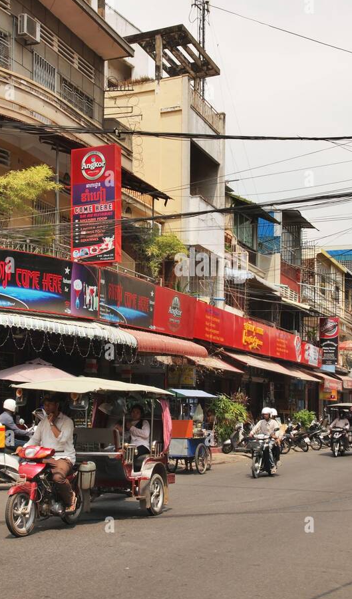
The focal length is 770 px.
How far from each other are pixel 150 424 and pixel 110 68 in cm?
2812

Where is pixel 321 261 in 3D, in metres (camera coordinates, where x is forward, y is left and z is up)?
(51.94, -9.96, 2.62)

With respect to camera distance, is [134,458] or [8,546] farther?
[134,458]

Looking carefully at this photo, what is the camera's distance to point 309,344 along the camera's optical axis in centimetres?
4588

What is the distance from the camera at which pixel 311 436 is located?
110ft

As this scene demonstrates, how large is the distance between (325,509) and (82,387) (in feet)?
17.3

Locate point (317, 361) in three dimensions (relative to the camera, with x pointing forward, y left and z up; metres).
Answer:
(47.20, -8.80, -3.82)

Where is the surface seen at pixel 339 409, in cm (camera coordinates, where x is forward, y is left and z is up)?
(3317, -715, -481)

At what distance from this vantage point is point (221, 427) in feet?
90.9

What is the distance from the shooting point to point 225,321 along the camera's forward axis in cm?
3175

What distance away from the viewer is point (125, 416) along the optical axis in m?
12.5

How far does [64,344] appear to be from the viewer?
21.1m

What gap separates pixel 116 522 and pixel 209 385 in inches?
868

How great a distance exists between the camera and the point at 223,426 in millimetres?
27716

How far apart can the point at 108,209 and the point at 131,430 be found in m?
8.88

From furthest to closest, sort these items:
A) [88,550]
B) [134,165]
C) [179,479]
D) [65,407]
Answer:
[134,165] → [179,479] → [65,407] → [88,550]

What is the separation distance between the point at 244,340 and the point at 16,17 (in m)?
17.8

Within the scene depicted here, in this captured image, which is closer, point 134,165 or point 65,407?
point 65,407

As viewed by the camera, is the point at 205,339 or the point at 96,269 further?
the point at 205,339

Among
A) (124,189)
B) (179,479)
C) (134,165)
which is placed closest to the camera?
(179,479)

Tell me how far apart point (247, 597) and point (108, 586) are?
1294mm

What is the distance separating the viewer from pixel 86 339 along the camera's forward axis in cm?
2098

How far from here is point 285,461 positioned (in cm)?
2624
